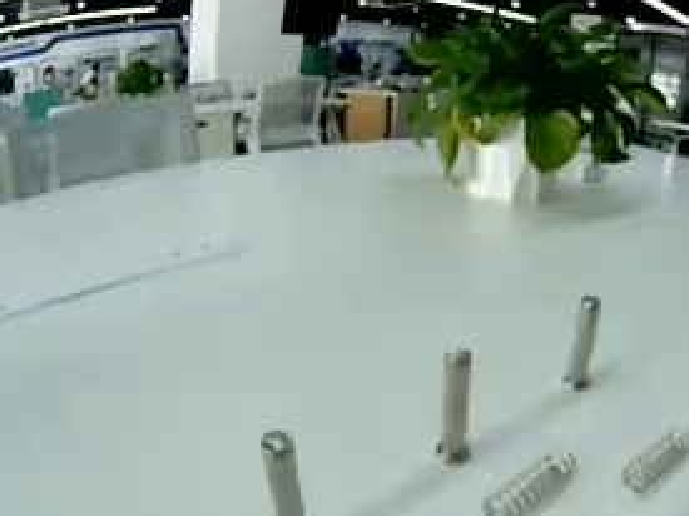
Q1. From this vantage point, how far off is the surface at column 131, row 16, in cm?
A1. It's about 577.8 centimetres away.

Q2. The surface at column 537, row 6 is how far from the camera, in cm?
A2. Roughly 568.1 centimetres.

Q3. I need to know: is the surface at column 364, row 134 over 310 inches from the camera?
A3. No.

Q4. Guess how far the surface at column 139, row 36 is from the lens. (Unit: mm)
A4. Its depth is about 5512 millimetres.

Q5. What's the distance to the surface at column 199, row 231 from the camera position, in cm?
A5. 61.6 centimetres, roughly.

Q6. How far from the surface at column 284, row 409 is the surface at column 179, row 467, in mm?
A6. Estimated: 70 millimetres.

